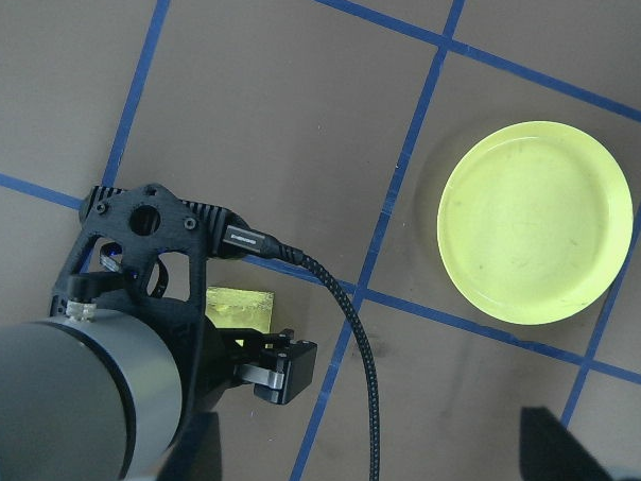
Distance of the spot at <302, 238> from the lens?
0.442 m
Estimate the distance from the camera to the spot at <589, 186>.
0.445 m
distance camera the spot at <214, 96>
0.425 m
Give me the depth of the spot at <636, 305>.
0.467 m
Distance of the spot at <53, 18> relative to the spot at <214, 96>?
0.145 m
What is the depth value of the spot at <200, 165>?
0.431 m
